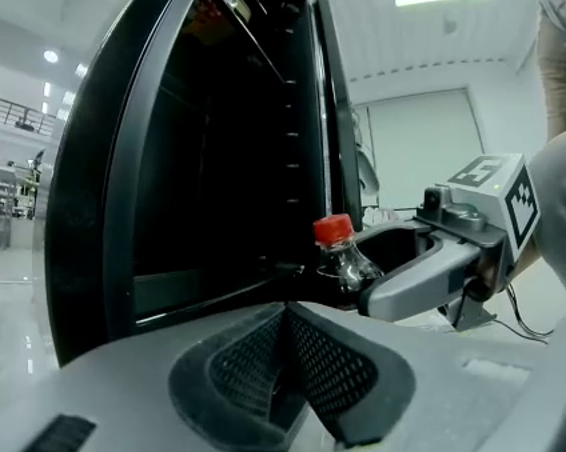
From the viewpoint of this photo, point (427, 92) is 2.44 m away.
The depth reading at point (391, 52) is 2.10 m.
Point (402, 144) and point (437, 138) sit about 0.59 m from each other.
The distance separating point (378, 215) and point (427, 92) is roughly 2.25 m.
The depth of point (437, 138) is 2.57 m.
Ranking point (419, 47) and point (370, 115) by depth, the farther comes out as point (370, 115).
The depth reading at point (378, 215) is 2.96 m.
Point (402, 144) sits 2.86 m from the camera.
